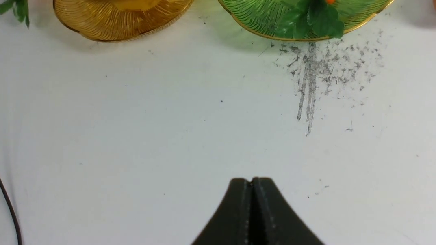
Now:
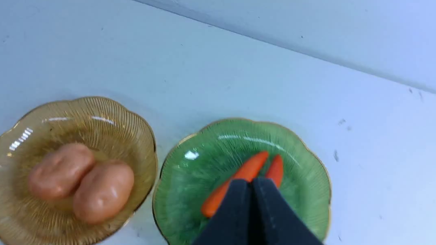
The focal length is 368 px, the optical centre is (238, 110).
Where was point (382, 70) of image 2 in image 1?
out of view
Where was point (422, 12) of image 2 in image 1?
out of view
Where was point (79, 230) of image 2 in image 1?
[148, 24]
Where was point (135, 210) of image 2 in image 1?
out of view
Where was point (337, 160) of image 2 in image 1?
out of view
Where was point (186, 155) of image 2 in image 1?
out of view
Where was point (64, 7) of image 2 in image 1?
out of view
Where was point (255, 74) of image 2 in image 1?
out of view
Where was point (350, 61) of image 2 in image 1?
out of view
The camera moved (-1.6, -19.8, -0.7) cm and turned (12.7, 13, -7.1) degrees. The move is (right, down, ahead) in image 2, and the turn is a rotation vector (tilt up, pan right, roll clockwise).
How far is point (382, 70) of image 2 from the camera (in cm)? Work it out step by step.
Match in image 1: out of view, so can't triangulate
Depth by eye: about 68.7 cm
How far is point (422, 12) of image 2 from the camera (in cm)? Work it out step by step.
Match in image 1: out of view, so can't triangulate
Depth by eye: about 55.4 cm
